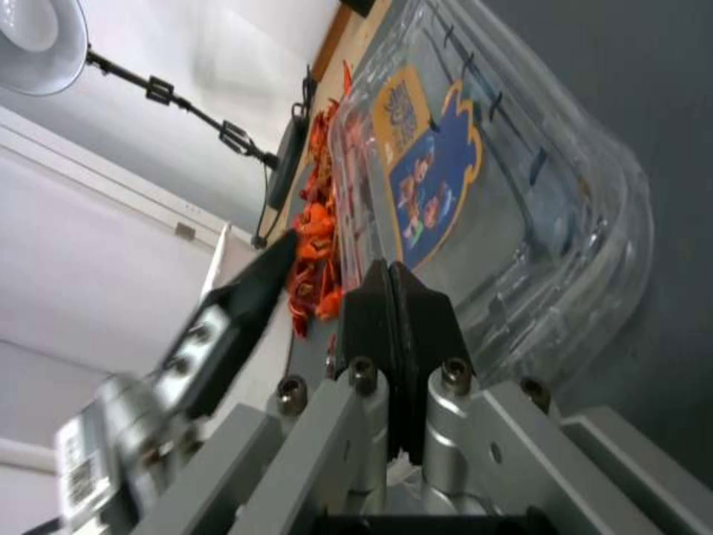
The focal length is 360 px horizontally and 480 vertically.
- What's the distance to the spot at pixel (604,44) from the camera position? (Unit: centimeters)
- Maybe 13.4 centimeters.
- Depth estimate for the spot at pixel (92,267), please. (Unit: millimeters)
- I'd say 862 millimeters.
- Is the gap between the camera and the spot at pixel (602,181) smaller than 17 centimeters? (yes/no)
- Yes.
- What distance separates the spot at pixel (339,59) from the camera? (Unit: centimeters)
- 58.8 centimeters, roughly.
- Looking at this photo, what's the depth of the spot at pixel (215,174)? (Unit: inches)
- About 40.1 inches from the camera.
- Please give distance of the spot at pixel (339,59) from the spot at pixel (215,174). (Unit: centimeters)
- I'd say 57.3 centimeters.
